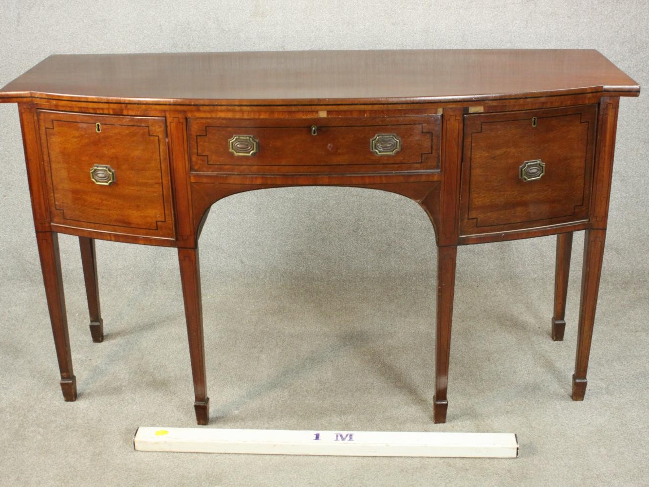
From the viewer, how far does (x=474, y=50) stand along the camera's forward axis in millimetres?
2611

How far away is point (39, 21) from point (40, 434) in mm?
1458

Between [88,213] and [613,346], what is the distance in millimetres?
1726

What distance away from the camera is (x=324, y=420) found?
248 cm

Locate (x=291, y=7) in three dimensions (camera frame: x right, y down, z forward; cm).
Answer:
(-11, -82, 294)

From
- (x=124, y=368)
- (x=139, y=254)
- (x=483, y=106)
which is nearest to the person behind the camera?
(x=483, y=106)

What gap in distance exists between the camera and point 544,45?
2967mm

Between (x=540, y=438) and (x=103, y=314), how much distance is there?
1608 millimetres

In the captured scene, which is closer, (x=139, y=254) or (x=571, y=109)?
(x=571, y=109)

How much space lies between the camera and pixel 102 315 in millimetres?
3091

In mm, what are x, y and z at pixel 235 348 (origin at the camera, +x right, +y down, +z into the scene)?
(-297, 353, 2851)

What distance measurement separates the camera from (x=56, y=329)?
98.5 inches

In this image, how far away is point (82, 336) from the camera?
117 inches

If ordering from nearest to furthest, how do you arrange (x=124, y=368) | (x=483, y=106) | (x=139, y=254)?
(x=483, y=106) < (x=124, y=368) < (x=139, y=254)

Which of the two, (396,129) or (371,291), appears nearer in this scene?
(396,129)

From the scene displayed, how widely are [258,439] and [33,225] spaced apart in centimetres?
152

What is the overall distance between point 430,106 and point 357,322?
44.1 inches

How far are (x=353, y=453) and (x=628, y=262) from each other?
152 cm

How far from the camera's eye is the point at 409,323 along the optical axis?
299 centimetres

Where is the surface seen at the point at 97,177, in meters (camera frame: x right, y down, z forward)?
(-0.59, -0.17, 2.23)

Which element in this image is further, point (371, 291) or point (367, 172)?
point (371, 291)

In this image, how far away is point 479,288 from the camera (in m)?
3.22

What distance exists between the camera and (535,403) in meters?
2.53
